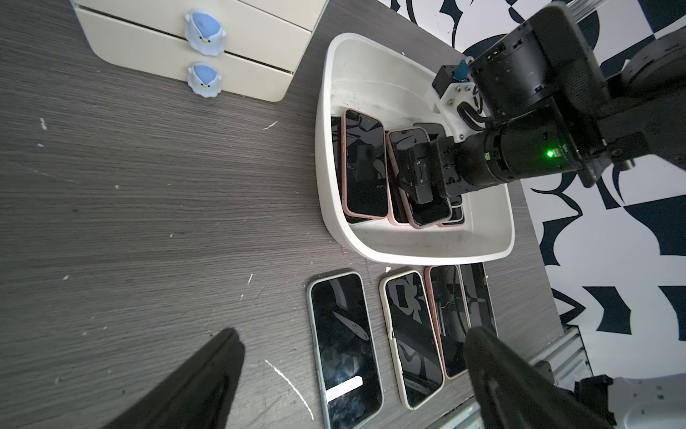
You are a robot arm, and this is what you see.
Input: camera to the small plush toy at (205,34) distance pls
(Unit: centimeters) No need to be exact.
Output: 20cm
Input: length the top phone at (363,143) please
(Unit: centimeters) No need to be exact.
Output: 15cm
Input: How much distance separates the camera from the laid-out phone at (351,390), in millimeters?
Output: 267mm
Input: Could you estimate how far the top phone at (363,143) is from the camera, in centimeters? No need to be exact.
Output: 35cm
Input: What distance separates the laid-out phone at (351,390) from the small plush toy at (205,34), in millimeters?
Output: 352mm
